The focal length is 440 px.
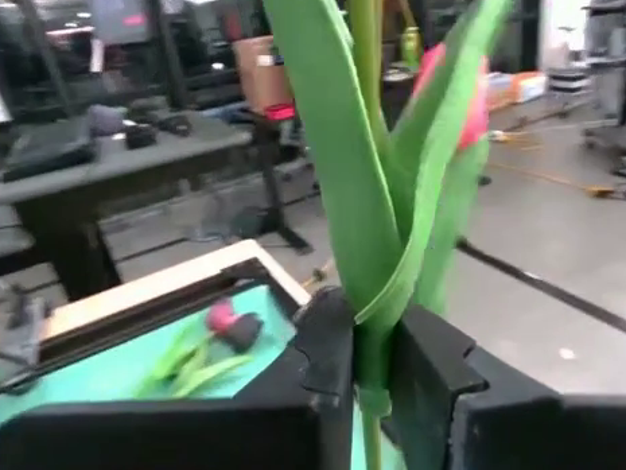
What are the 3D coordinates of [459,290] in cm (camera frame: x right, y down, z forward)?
(68.6, 25.7, 200.7)

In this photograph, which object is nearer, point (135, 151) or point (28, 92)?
point (135, 151)

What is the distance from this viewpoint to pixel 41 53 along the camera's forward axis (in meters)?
2.937

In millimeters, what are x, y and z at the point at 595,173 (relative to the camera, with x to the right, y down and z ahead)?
(1965, -430, 2917)

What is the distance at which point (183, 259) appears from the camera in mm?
2627

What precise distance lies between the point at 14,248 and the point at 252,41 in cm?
174.9

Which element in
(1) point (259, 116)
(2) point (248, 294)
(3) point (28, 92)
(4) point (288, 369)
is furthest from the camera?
(3) point (28, 92)

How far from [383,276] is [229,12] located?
11.515 ft

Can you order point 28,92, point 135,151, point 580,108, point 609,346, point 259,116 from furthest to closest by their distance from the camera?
point 580,108, point 28,92, point 259,116, point 609,346, point 135,151

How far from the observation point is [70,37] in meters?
3.022

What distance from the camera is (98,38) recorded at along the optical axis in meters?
1.126

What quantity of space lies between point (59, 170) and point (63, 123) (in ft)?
1.174

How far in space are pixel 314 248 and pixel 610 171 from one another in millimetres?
2141

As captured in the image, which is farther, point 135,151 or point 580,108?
point 580,108

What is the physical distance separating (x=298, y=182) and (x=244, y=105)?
118.2 centimetres

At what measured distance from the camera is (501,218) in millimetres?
2559

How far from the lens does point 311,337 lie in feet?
0.252

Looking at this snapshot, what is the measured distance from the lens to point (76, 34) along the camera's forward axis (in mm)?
3039

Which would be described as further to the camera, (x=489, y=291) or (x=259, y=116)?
(x=259, y=116)

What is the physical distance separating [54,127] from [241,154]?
0.529 metres

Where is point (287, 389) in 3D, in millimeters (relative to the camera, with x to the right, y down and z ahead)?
(-3, 21, 60)

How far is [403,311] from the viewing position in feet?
0.288

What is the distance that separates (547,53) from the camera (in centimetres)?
475.5
